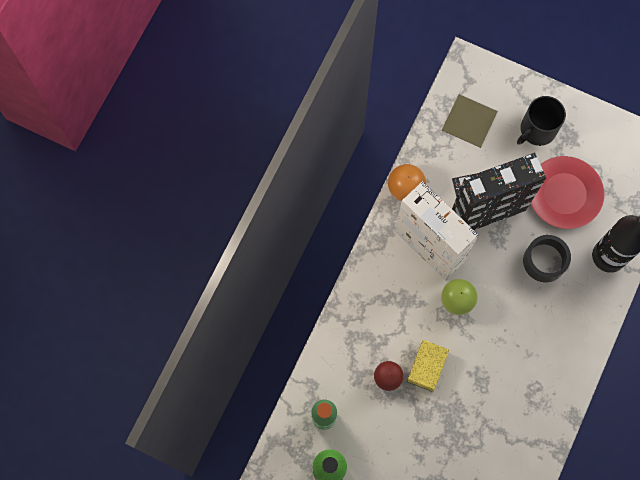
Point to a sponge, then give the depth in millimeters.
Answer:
(428,365), 2335 millimeters

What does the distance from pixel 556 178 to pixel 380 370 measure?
593 mm

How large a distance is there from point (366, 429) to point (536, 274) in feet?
1.607

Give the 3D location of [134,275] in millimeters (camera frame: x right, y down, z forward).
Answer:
(-552, 106, 3315)

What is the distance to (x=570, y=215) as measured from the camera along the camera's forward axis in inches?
96.50

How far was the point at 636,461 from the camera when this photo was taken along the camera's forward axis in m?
3.176

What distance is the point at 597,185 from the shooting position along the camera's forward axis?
2462mm

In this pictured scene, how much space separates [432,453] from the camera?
2323mm

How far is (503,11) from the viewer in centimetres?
354.0

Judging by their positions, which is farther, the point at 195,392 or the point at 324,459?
the point at 195,392

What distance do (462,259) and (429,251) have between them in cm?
7.1

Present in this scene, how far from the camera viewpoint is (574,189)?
8.100 feet

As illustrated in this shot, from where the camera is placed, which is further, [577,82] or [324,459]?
[577,82]

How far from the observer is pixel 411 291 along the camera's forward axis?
7.915 feet

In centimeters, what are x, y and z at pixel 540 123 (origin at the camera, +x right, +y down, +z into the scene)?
(49.6, -26.2, 250.9)

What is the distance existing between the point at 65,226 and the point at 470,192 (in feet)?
5.097

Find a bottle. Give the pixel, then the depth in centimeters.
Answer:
(329, 465), 213.3 centimeters

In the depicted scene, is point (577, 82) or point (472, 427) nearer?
point (472, 427)

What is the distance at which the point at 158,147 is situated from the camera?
3420mm
